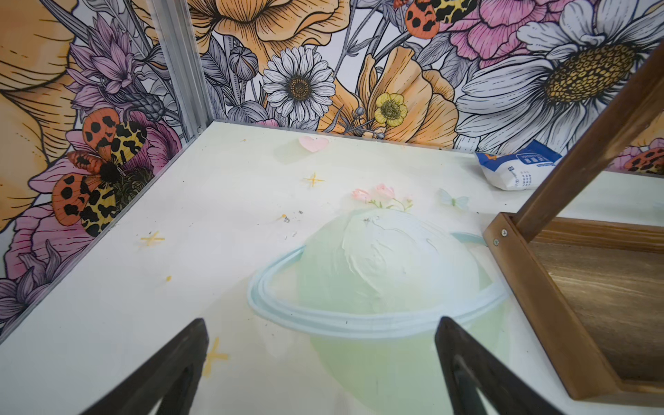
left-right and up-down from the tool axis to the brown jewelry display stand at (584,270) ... 27.9 cm right; 8.7 cm down
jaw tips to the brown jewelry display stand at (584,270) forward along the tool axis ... 12.9 cm
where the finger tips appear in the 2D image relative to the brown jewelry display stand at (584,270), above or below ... below
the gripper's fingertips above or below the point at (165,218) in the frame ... below
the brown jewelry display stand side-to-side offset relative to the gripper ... 27.9 cm right
